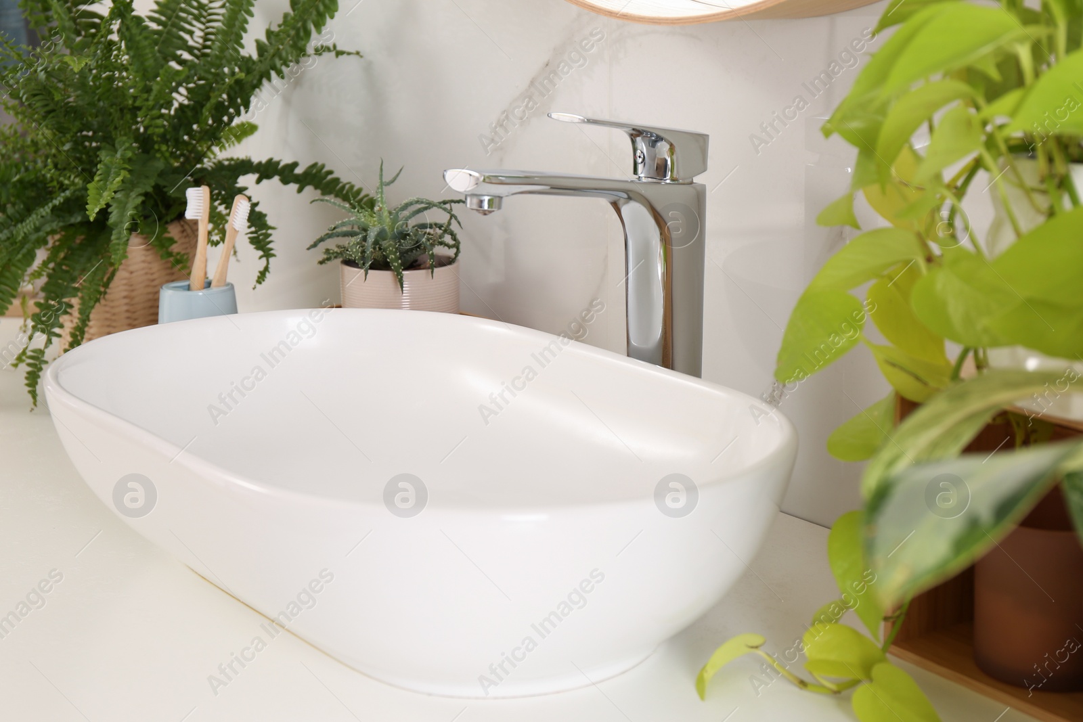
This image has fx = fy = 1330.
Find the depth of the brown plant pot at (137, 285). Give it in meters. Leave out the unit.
1.35
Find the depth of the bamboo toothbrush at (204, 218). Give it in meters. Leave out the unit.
1.29
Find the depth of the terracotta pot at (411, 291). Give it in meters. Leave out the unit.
1.25
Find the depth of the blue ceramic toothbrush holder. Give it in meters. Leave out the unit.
1.27
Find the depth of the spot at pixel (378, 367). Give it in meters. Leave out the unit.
1.20
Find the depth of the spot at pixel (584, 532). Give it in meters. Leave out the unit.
0.78
